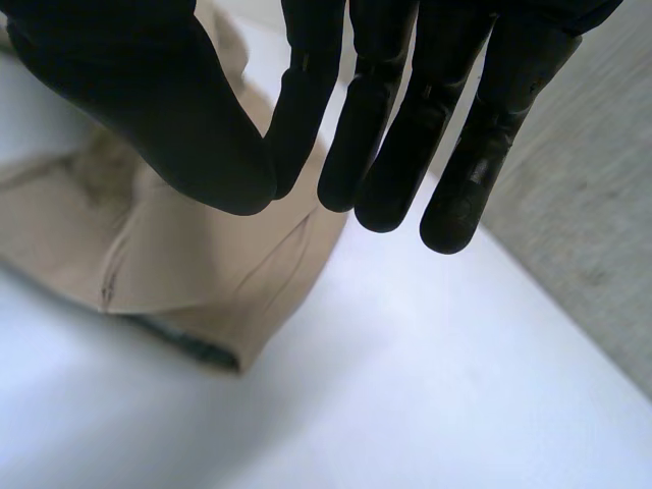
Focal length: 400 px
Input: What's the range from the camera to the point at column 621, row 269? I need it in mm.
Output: 576 mm
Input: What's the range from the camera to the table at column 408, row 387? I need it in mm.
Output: 318 mm
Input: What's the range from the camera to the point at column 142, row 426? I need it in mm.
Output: 199 mm
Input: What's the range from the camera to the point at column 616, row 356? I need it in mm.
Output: 591 mm
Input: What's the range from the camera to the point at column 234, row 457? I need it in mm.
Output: 213 mm
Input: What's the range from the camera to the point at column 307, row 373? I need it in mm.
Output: 279 mm
